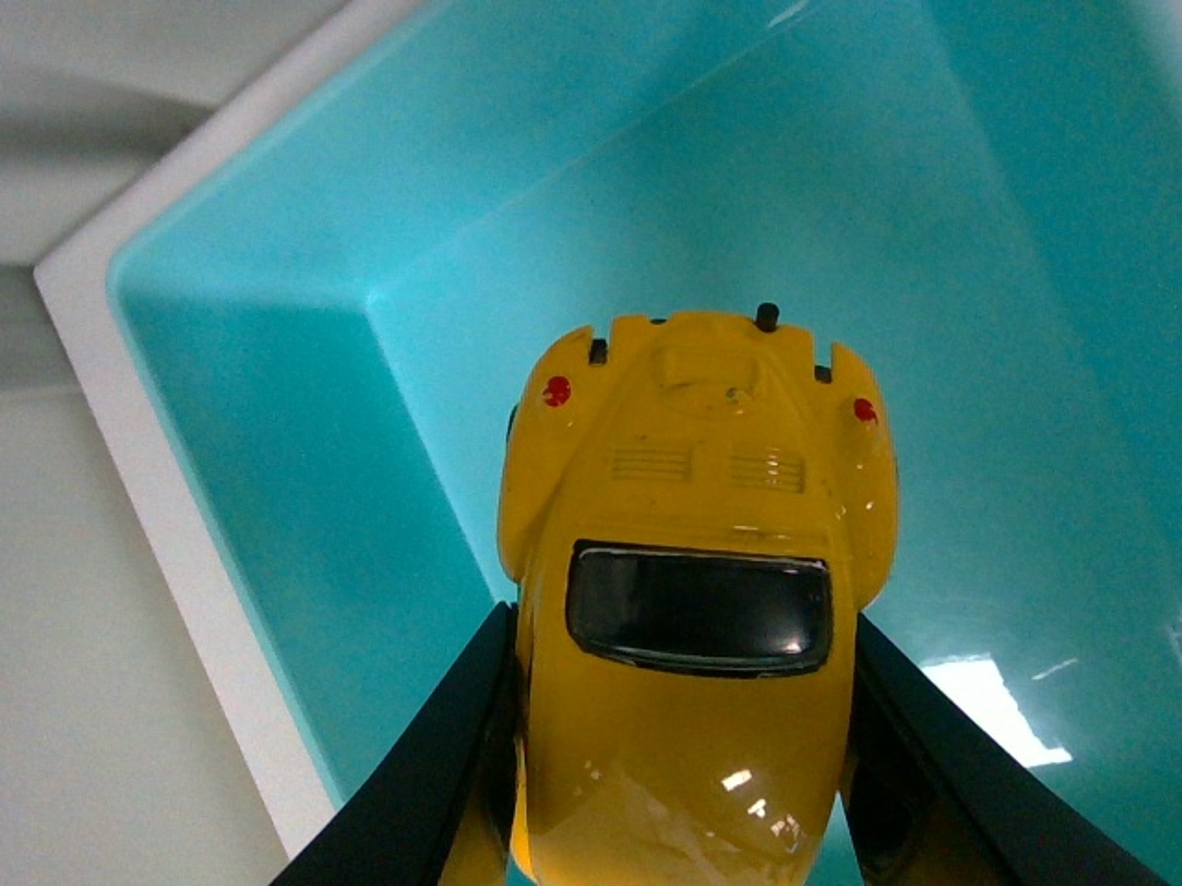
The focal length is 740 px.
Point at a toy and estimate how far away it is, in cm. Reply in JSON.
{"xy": [693, 610], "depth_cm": 7.2}
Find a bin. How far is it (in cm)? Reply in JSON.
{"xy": [241, 462], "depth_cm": 23.2}
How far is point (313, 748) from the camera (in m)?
0.218
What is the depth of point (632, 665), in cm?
7.2
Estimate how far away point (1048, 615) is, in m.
0.232
